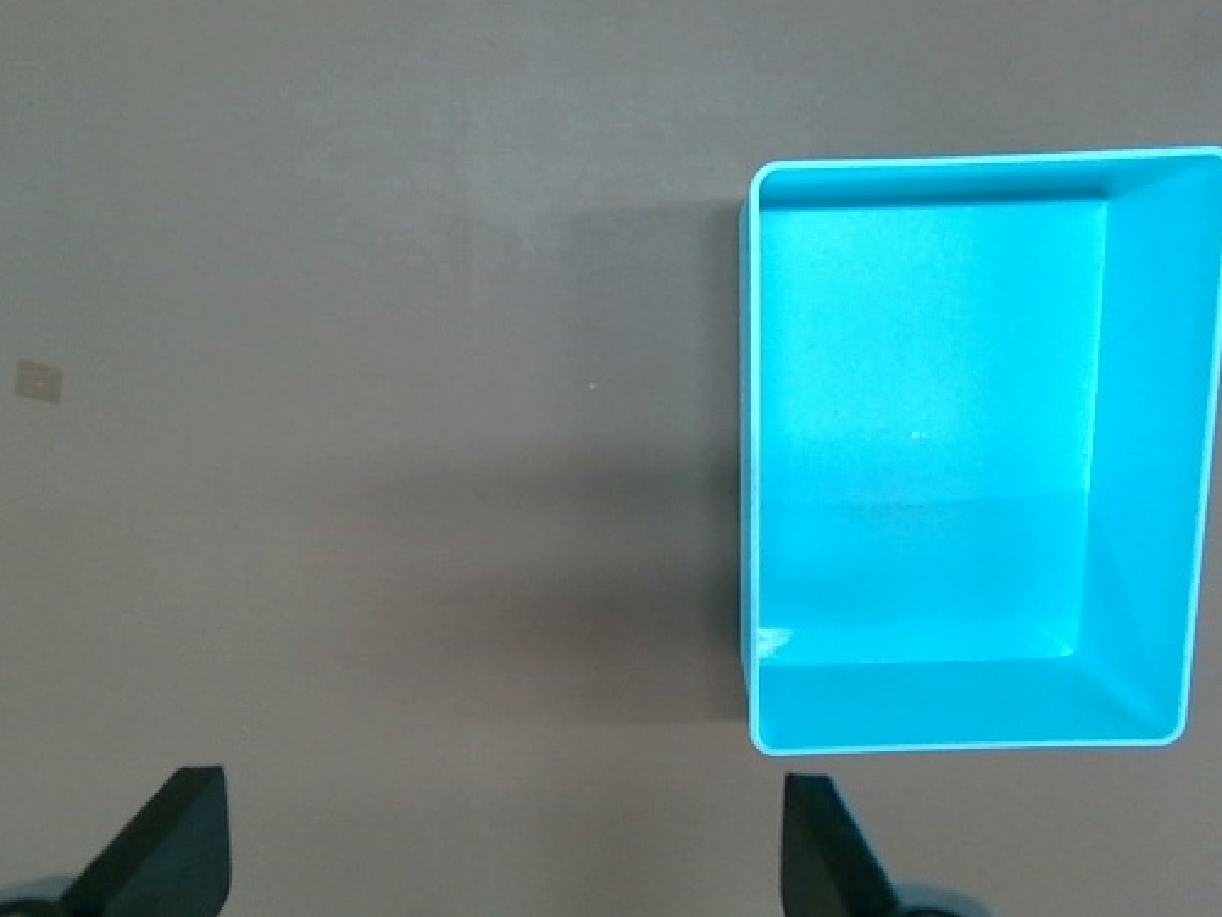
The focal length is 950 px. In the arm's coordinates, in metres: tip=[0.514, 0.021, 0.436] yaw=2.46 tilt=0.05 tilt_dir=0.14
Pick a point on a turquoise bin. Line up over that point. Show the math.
Turquoise bin: pixel (986, 164)
Going straight down, the gripper lands at: (578, 442)
Gap right in the picture ~ 0.206 m
Gap up in the picture ~ 0.151 m
Picture right, in the arm's axes = (cos(yaw), sin(yaw)) = (cos(2.46), sin(2.46)) = (-0.777, 0.630)
Picture up, in the arm's axes = (-sin(yaw), cos(yaw)) = (-0.630, -0.777)
Move = gap right * picture right + gap up * picture up = 0.206 * (-0.777, 0.630) + 0.151 * (-0.630, -0.777) = (-0.255, 0.012) m
Goal = tip + move = (0.514, 0.021) + (-0.255, 0.012) = (0.259, 0.033) m
Length of the move = sqrt((-0.255)**2 + 0.012**2) = 0.255 m
Lined up before the move (within 0.02 m)? 0.255 >= 0.02, so no
